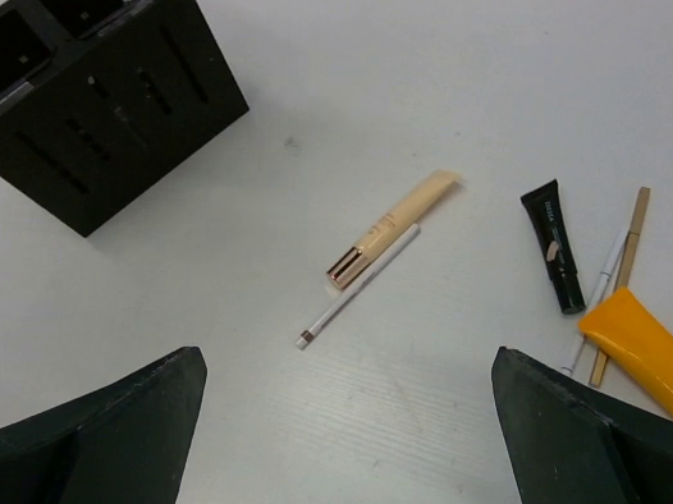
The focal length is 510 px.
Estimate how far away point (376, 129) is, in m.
0.426
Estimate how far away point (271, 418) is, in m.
0.345
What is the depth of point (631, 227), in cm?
34.9
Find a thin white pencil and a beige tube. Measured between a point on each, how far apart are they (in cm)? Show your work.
Thin white pencil: pixel (413, 232), depth: about 37.6 cm
Beige tube: pixel (427, 193), depth: about 37.7 cm
Difference across the image: about 3.1 cm
Depth difference = 37.7 - 37.6 = 0.1 cm
Distance = sqrt(difference across the image^2 + depth difference^2) = sqrt(3.1^2 + 0.1^2) = 3.1 cm
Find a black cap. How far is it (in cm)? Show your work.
Position in the image: (567, 283)
Edges: (562, 272), (575, 312)
Size in pixels = sqrt((575 - 562)^2 + (312 - 272)^2) = 42 px
Physical size: about 2.8 cm
Distance = focal length * physical size / size in pixels = 510 * 2.8 / 42 = 34.0 cm
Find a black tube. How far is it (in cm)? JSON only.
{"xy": [541, 201], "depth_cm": 35.9}
